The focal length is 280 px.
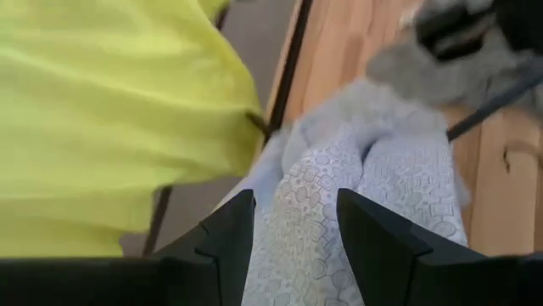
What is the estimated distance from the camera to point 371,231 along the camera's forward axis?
79 mm

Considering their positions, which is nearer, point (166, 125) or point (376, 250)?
point (376, 250)

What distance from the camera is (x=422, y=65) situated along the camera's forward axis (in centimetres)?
45.2

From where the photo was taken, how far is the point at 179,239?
66mm

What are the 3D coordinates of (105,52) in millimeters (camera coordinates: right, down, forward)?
(-214, -132, 346)

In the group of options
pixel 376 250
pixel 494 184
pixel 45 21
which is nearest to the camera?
pixel 376 250

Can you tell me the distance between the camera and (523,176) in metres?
0.383

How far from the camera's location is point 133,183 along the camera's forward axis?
37.2cm

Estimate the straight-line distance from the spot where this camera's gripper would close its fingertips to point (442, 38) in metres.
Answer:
0.205

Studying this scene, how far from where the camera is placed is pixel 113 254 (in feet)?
1.293

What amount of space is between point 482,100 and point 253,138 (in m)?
0.412

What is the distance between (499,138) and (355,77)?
248 mm

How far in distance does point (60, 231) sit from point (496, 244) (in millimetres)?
567

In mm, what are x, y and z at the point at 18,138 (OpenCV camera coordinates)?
(-259, -18, 276)

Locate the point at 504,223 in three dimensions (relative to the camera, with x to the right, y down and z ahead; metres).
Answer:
(0.321, 0.094, 0.377)

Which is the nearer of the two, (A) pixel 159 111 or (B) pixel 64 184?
(B) pixel 64 184

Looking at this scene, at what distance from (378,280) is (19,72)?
365 mm

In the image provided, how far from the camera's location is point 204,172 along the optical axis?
0.511 meters

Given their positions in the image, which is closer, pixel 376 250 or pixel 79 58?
pixel 376 250

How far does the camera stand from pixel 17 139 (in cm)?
27.6

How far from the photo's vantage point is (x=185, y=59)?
467 mm

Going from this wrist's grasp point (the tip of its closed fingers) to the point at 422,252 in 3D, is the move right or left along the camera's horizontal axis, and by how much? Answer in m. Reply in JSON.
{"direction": "right", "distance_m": 0.023}

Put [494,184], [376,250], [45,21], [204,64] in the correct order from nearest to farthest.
[376,250] < [45,21] < [494,184] < [204,64]

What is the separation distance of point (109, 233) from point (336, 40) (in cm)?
52.8

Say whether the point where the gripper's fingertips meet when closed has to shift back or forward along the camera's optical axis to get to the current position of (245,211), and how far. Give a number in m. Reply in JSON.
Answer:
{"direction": "back", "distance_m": 0.025}

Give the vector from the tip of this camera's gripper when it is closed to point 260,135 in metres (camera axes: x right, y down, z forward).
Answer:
(-0.038, -0.062, 0.459)

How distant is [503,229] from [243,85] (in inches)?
19.77
